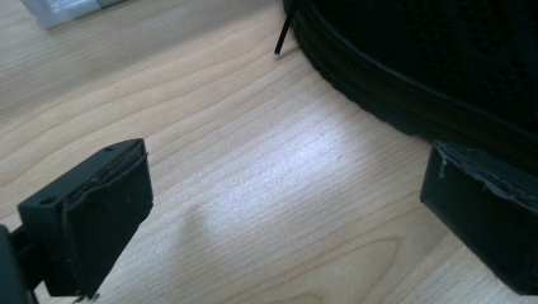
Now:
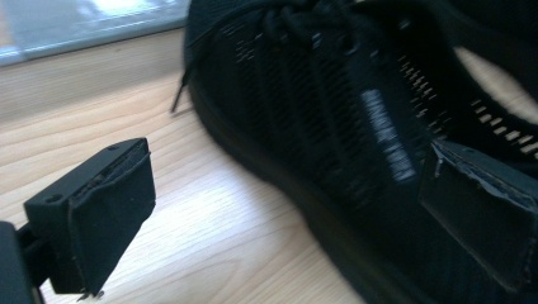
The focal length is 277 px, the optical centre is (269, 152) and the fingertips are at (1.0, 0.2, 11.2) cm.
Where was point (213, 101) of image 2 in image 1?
[338, 31]
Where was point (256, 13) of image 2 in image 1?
out of view
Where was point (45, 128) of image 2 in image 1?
[133, 84]
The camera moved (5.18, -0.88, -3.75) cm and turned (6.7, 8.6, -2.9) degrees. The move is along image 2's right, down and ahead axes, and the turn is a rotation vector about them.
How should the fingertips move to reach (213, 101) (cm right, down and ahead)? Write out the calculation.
Match in image 1: (338, 31)
Lens distortion: small
Without the rotation = (338, 31) rotated by (-6.7, -8.6, 2.9) degrees = (298, 73)
Disparity in x = 298 − 213 = 85 px
Pixels from centre = 298 − 269 = 29 px
Depth = (focal length × move right − pixels from centre × move ahead) / disparity = (277 × 5.18 − 29 × (-3.75)) / 85 = (1434.86 − (-108.75)) / 85 = 1543.61 / 85 = 18.2 cm
Right of the camera = (x − centre x) × depth / focal length = (213 − 269) × 18.2 / 277 = -3.7 cm
Down from the camera = (y − centre y) × depth / focal length = (101 − 152) × 18.2 / 277 = -3.4 cm
From the fingertips = (right, down, depth) − fingertips = (-3.7, -3.4, 18.2) − (1.0, 0.2, 11.2) = (-4.7, -3.6, 7.0) cm
Between the fingers? no
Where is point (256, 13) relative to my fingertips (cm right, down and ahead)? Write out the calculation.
Match in image 1: out of view, so can't triangulate
Depth by eye ≈ 17.3 cm
Right of the camera = (x − centre x) × depth / focal length = (256 − 269) × 17.3 / 277 = -0.8 cm
Down from the camera = (y − centre y) × depth / focal length = (13 − 152) × 17.3 / 277 = -8.7 cm
From the fingertips = (right, down, depth) − fingertips = (-0.8, -8.7, 17.3) − (1.0, 0.2, 11.2) = (-1.8, -8.9, 6.1) cm
Between the fingers? no
